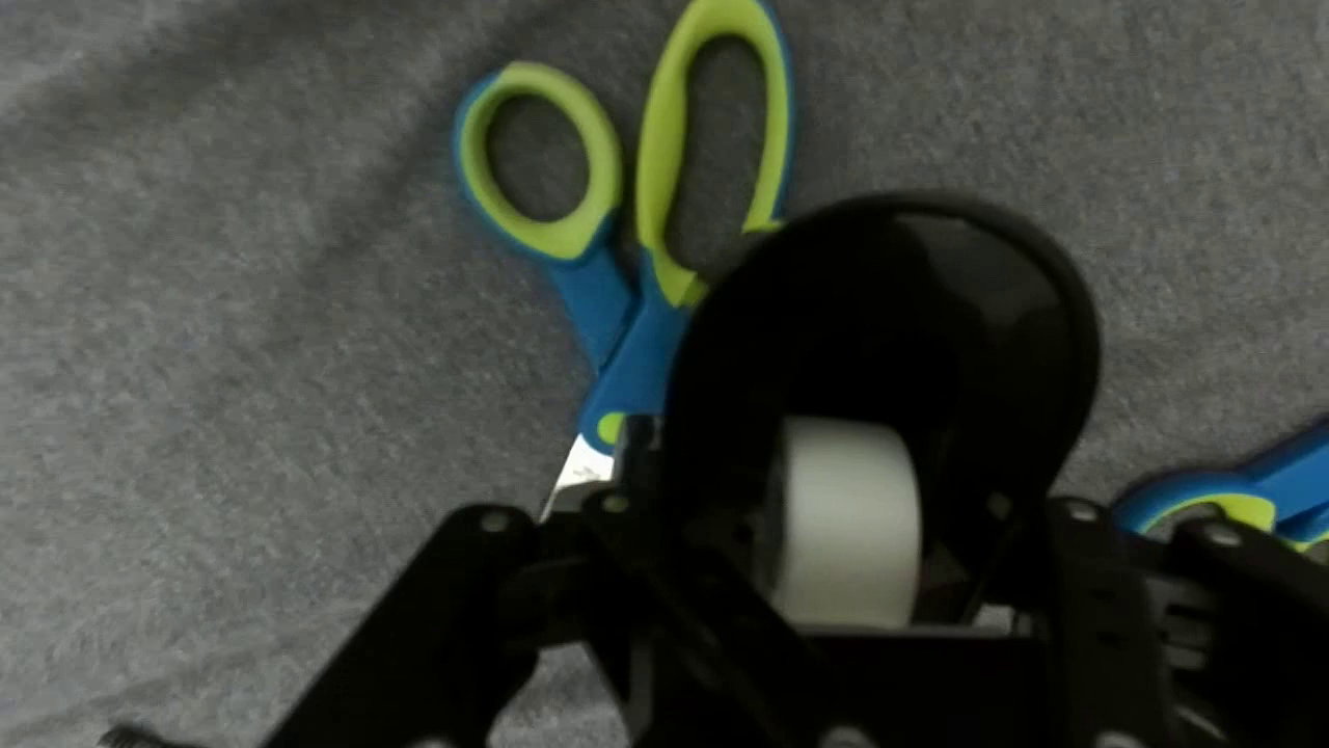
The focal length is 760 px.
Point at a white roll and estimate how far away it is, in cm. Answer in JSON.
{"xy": [852, 524], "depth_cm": 11.6}
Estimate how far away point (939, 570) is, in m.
0.130
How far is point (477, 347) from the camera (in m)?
0.214
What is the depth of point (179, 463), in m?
0.223
